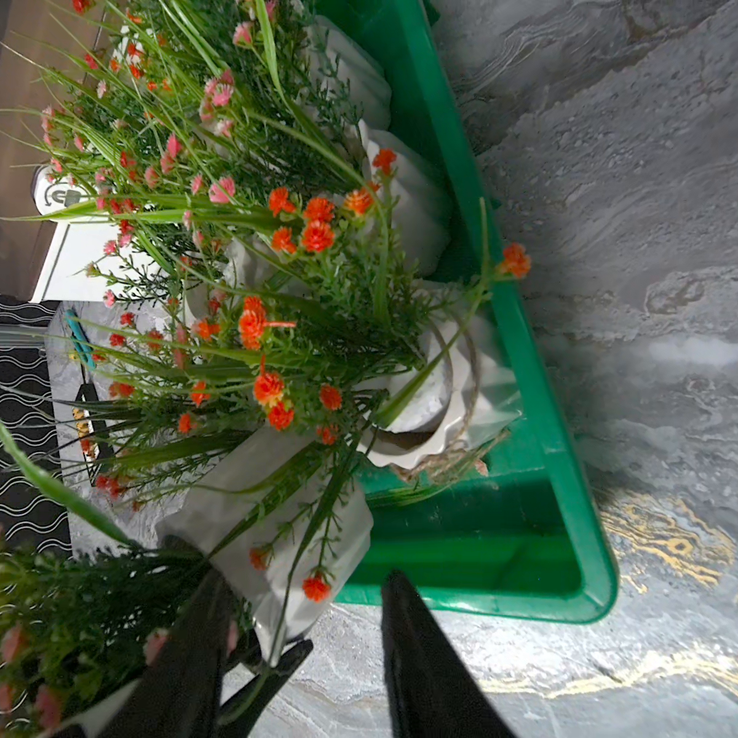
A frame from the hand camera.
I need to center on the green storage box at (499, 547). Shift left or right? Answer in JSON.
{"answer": "right"}
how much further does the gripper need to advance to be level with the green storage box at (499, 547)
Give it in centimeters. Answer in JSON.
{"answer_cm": 10.3}
